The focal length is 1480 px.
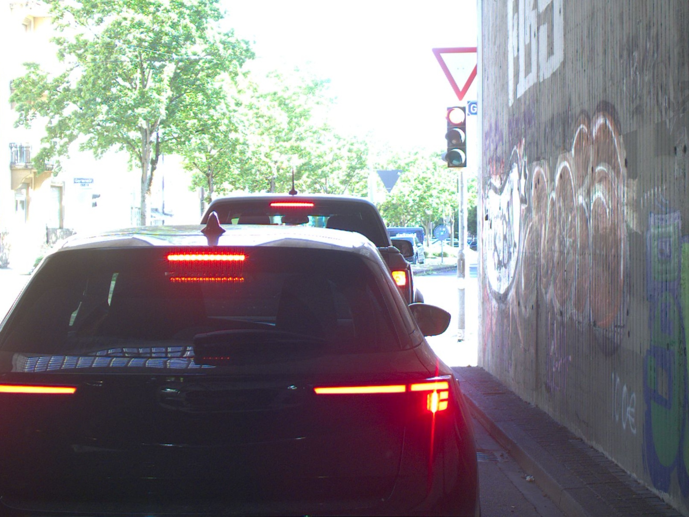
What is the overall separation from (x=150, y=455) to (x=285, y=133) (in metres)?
72.2

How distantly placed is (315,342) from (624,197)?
4685 mm

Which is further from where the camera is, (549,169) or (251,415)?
(549,169)

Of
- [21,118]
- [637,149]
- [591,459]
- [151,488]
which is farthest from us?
[21,118]

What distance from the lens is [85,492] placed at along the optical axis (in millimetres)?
4341

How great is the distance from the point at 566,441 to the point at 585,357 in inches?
23.8

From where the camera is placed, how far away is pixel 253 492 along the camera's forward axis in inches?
167

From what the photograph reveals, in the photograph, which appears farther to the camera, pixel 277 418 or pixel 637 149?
pixel 637 149

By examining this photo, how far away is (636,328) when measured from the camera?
8698mm

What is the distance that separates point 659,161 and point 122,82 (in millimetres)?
53385

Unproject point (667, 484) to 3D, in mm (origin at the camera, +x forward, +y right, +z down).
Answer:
(7898, 1728, 1198)

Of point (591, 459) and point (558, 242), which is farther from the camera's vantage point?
point (558, 242)

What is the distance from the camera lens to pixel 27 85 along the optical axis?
55648mm

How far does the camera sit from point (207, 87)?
5704 centimetres

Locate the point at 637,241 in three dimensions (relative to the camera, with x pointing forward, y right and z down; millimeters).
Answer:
(8666, 1724, -96)

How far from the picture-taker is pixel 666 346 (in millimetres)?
7875

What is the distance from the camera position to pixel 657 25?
8.07m

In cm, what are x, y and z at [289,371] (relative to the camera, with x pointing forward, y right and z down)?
(442, -16, 34)

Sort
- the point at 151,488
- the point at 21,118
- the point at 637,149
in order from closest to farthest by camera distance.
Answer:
the point at 151,488 < the point at 637,149 < the point at 21,118

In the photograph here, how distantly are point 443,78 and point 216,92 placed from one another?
38.0 m

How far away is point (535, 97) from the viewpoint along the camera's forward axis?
12749mm

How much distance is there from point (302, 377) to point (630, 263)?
487 cm

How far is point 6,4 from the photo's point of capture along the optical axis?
60340mm
